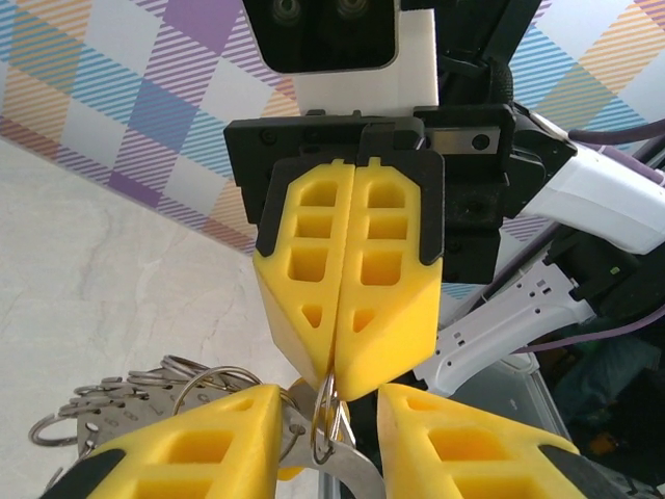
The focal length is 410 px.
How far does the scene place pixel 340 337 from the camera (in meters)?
0.093

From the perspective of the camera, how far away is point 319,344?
9.3 cm

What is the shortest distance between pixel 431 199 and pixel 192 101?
0.607 m

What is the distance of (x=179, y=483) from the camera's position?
0.059 m

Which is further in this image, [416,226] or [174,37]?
[174,37]

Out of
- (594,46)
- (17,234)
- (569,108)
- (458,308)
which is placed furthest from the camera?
(458,308)

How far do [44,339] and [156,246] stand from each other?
0.691 feet

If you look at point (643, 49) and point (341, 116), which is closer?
point (341, 116)

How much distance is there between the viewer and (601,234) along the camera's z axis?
13.27 inches

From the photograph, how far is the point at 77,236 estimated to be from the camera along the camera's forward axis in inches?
21.35

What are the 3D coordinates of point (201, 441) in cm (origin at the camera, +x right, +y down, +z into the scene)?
(-2.2, 3.4, 7.2)

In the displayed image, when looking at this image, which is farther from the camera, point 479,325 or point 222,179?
point 222,179

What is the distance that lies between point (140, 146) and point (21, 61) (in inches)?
7.61

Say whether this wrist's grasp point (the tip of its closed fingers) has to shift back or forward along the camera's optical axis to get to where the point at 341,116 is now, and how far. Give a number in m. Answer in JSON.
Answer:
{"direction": "forward", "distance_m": 0.050}

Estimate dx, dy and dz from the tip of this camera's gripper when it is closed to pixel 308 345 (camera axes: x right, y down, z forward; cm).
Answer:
(-0.5, -1.3, 0.1)

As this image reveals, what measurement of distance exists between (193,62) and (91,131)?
213mm

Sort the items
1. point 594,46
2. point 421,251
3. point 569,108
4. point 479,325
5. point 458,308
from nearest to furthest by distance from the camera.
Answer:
point 421,251 < point 479,325 < point 594,46 < point 569,108 < point 458,308

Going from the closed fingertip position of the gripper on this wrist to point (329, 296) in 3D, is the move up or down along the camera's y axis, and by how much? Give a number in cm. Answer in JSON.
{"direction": "up", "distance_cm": 2.4}

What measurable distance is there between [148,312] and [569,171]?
1.583 ft

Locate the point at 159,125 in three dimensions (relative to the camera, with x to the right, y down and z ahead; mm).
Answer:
(-267, -201, 649)

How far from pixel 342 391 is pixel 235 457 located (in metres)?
0.036

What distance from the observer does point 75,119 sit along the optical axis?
0.645 meters

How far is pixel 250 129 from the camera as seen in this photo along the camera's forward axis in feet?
0.465

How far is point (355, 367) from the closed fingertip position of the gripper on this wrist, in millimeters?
11

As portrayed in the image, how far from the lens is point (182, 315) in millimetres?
544

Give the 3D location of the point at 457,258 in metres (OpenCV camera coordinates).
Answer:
(0.052, 0.003, 0.160)

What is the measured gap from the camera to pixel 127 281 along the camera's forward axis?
0.536 m
